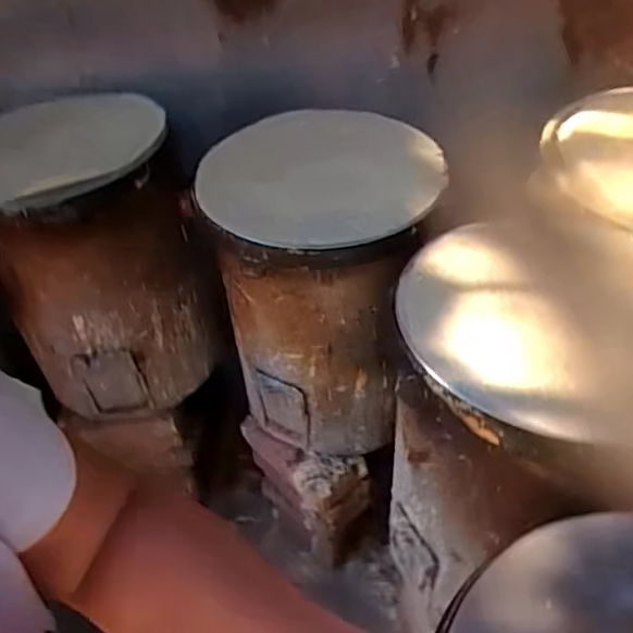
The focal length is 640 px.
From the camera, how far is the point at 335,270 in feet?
2.904

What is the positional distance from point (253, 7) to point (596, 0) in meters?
0.642

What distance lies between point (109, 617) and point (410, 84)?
1.229 m

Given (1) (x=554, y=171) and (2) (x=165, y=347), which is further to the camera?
(2) (x=165, y=347)

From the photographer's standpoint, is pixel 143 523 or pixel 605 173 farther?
pixel 605 173

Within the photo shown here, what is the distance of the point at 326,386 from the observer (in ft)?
3.405

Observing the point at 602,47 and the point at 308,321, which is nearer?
the point at 308,321

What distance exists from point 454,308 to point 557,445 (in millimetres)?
199

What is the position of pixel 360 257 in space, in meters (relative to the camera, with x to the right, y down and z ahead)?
(0.060, -0.080, 0.867)

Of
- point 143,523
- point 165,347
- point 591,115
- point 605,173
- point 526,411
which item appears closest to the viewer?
point 143,523

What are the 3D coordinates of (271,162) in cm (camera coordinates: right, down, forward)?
(-7.1, -24.3, 101.0)

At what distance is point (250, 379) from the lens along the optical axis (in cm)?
114.8

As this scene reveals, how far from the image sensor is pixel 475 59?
4.310ft

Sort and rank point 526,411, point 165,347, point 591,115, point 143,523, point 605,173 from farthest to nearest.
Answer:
point 165,347
point 591,115
point 605,173
point 526,411
point 143,523

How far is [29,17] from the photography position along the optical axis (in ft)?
4.658

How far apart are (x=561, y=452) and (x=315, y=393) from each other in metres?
0.498

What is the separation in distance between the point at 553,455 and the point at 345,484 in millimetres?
592

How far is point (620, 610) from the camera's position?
51.3 centimetres

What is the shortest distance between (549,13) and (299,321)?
30.75 inches

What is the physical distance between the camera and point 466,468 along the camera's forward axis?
70.7cm

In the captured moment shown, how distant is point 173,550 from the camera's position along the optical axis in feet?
1.171

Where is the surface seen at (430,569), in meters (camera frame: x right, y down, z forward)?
(0.158, 0.352, 0.889)

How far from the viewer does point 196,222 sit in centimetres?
113.4
